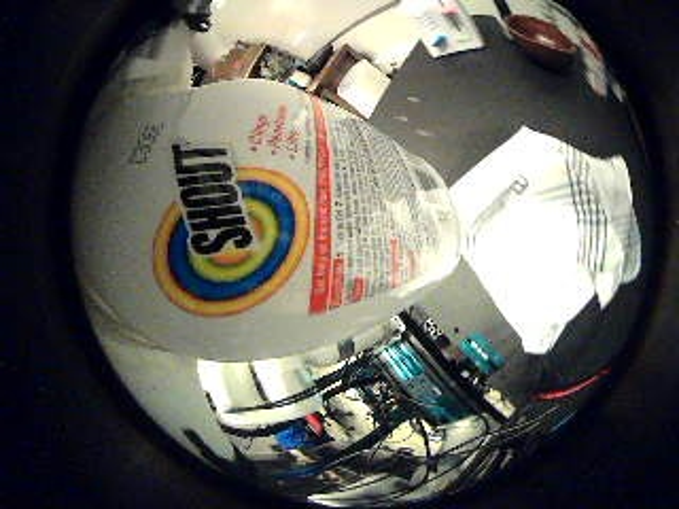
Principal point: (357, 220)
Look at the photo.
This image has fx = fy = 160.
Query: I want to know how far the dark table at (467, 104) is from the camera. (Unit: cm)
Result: The dark table at (467, 104) sits 25.0 cm from the camera.
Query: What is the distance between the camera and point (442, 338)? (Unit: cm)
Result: Point (442, 338) appears at a camera distance of 28.4 cm.
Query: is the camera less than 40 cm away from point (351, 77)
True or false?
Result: False
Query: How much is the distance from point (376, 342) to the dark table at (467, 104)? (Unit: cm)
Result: In the real scene, point (376, 342) and the dark table at (467, 104) are separated by 60.7 cm, point to point.
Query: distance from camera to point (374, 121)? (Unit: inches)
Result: From the viewpoint of this photo, point (374, 121) is 18.0 in away.
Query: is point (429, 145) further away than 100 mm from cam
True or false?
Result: True
